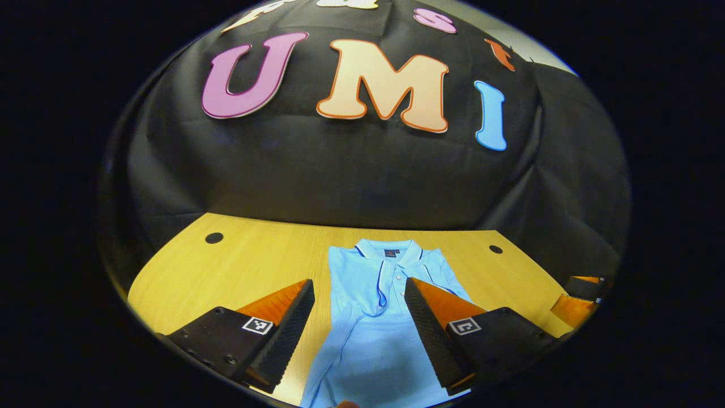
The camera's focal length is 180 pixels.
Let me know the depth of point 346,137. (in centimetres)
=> 38.2 centimetres.
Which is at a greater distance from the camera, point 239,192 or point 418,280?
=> Point 239,192.
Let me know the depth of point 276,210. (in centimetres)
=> 44.0 centimetres.
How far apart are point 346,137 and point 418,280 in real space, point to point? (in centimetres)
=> 35.8 centimetres.
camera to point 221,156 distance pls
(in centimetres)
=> 34.4 centimetres.
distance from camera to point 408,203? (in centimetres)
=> 48.3 centimetres.
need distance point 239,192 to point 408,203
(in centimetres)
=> 46.1 centimetres.
